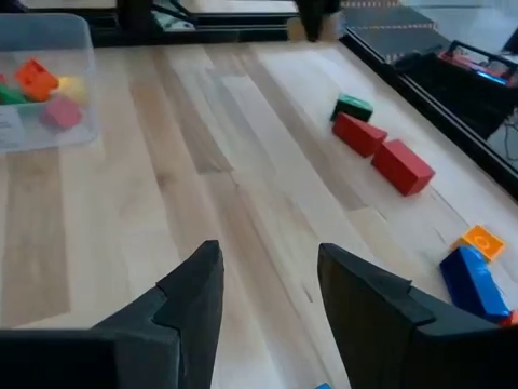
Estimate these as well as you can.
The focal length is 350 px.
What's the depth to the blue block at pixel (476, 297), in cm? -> 28.3 cm
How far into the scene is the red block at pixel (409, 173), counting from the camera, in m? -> 0.383 m
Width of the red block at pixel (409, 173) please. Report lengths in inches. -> 1.6 in
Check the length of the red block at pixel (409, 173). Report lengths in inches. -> 2.5 in
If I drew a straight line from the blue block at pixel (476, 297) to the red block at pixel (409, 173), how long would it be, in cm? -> 14.6 cm
